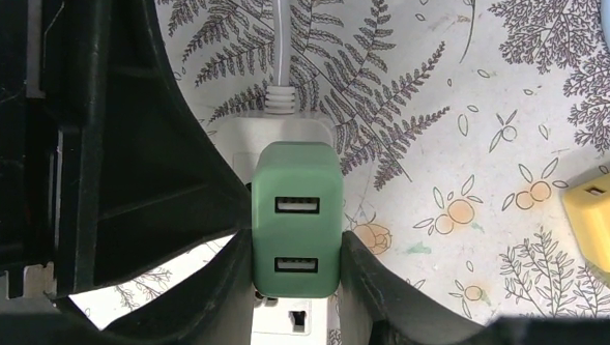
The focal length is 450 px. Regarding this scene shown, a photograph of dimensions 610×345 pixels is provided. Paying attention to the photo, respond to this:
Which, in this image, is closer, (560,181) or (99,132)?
(99,132)

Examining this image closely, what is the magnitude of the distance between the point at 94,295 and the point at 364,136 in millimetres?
169

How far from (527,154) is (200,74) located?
0.508 feet

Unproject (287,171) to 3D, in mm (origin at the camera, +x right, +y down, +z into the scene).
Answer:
(-5, 0, 122)

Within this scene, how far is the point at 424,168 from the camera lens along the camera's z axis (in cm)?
21.0

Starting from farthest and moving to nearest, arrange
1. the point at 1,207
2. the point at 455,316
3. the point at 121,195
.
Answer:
the point at 121,195
the point at 1,207
the point at 455,316

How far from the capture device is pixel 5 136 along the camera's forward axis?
95 millimetres

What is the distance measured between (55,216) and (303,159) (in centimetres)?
6.6

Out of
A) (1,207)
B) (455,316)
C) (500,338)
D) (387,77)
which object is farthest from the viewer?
(387,77)

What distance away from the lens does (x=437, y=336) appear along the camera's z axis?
0.214 ft

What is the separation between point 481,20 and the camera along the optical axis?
194mm

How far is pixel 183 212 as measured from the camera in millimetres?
152

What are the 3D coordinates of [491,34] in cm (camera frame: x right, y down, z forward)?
(8.0, -5.9, 19.5)

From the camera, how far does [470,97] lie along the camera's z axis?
20.1 centimetres

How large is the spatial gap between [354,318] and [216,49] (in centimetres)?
15.1

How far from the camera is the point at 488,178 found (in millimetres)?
208

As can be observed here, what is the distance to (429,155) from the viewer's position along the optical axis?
8.21 inches

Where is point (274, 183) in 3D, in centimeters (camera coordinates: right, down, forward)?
(-0.8, 0.3, 12.2)

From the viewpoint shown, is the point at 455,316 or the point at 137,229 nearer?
the point at 455,316

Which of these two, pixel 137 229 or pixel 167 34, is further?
pixel 167 34

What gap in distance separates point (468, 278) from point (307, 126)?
113 millimetres

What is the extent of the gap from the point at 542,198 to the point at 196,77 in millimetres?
171

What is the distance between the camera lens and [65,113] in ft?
0.347
